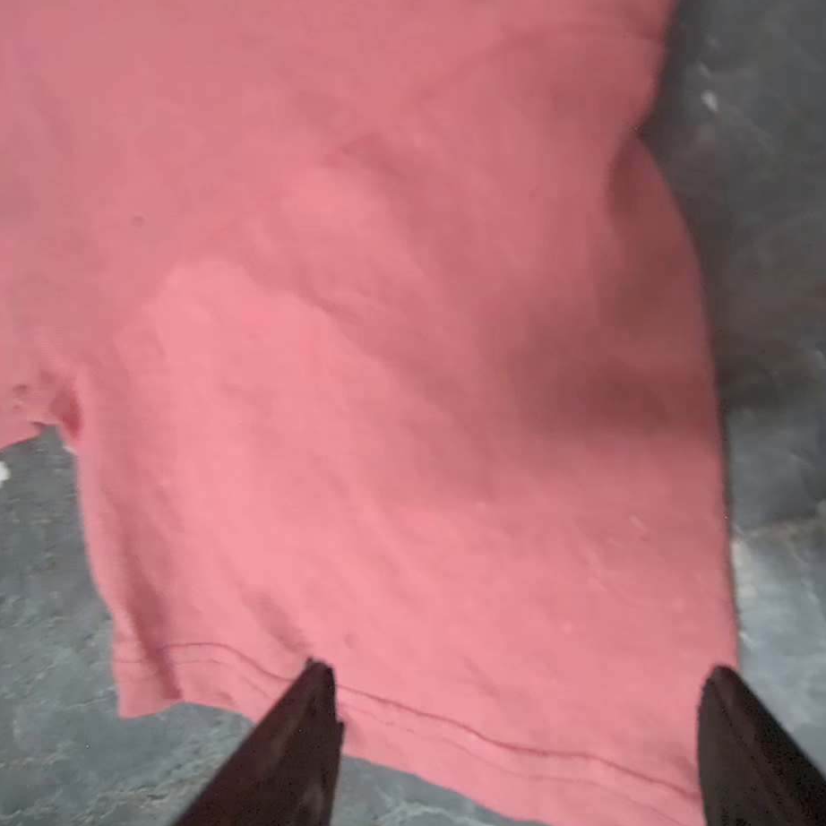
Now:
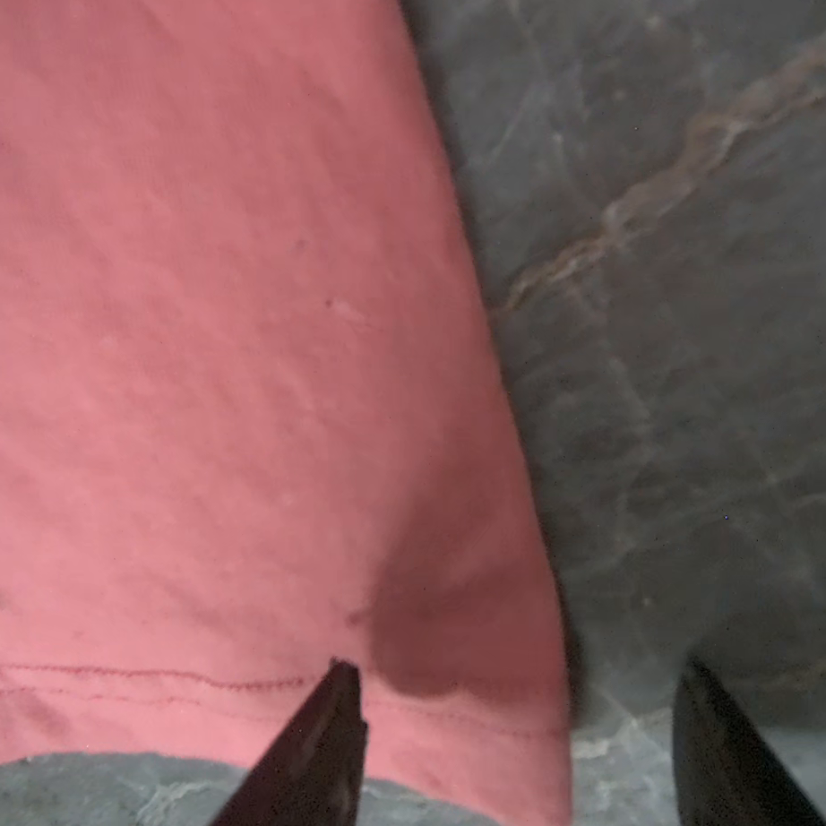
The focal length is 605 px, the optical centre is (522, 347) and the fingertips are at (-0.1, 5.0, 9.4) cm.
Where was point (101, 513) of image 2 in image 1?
[439, 603]
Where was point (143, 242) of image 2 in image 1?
[520, 455]
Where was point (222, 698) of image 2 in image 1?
[483, 749]
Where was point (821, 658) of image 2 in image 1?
out of view
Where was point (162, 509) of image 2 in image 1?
[481, 611]
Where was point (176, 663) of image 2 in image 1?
[456, 715]
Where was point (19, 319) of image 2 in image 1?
[430, 479]
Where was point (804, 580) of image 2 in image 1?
out of view
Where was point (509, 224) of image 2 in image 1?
[753, 496]
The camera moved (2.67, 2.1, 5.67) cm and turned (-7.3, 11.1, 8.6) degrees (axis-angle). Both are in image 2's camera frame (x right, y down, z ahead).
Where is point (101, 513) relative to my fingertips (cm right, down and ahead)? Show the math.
Same point in image 1: (439, 603)
Lens distortion: small
Without the rotation = (439, 603) rotated by (7.3, -11.1, -8.6) degrees = (356, 543)
Parallax in x = 356 − 101 = 255 px
Pixels from centre = 356 − 522 = -166 px
Depth = (focal length × move right − pixels from centre × move ahead) ÷ parallax = (605 × 2.67 − (-166) × 5.67) ÷ 255 = (1615.35 − (-941.22)) ÷ 255 = 2556.57 ÷ 255 = 10.0 cm
Right of the camera ≈ -6.9 cm
Down from the camera ≈ 2.6 cm
From the fingertips = (right, down, depth) − fingertips = (-6.9, 2.6, 10.0) − (-0.1, 5.0, 9.4) = (-6.8, -2.4, 0.6) cm
Between the fingers? no
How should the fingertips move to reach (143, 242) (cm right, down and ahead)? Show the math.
Same point in image 1: (520, 455)
Lens distortion: small
Without the rotation = (520, 455) rotated by (7.3, -11.1, -8.6) degrees = (413, 386)
Parallax in x = 413 − 143 = 270 px
Pixels from centre = 413 − 522 = -109 px
Depth = (focal length × move right − pixels from centre × move ahead) ÷ parallax = (605 × 2.67 − (-109) × 5.67) ÷ 270 = (1615.35 − (-618.03)) ÷ 270 = 2233.38 ÷ 270 = 8.3 cm
Right of the camera = (x − centre x) × depth ÷ focal length = (143 − 522) × 8.3 ÷ 605 = -5.2 cm
Down from the camera = (y − centre y) × depth ÷ focal length = (242 − 347) × 8.3 ÷ 605 = -1.4 cm
From the fingertips = (right, down, depth) − fingertips = (-5.2, -1.4, 8.3) − (-0.1, 5.0, 9.4) = (-5.1, -6.4, -1.1) cm
Between the fingers? no
